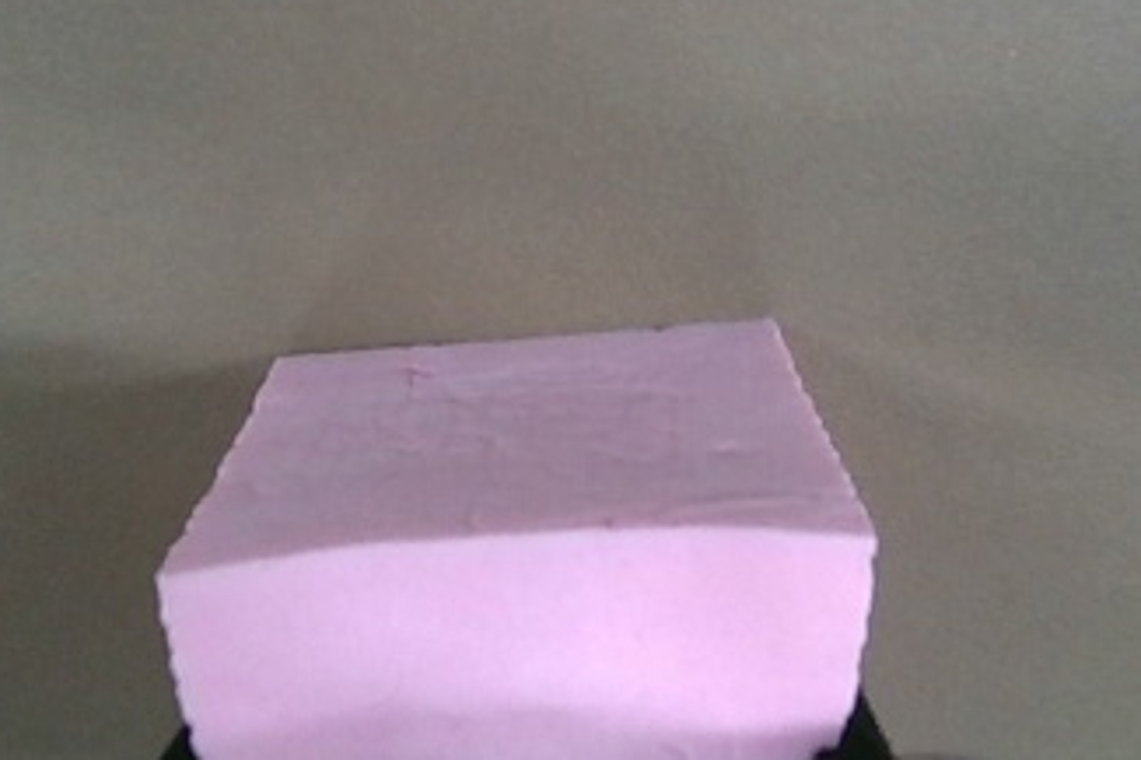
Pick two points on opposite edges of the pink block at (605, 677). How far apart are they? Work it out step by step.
Physical size ≈ 5.9 cm
Opposite edges: (183, 701), (857, 664)
Size in pixels = √((857 - 183)² + (701 - 664)²) = 675 px
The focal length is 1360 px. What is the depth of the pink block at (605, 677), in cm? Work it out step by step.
Depth = focal length × physical size / size in pixels = 1360 × 5.9 / 675 = 11.9 cm
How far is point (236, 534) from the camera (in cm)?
11.9
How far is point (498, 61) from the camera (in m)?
0.163
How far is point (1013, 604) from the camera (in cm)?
18.5
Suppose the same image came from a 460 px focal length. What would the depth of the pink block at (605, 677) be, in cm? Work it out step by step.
Depth = focal length × physical size / size in pixels = 460 × 5.9 / 675 = 4.0 cm
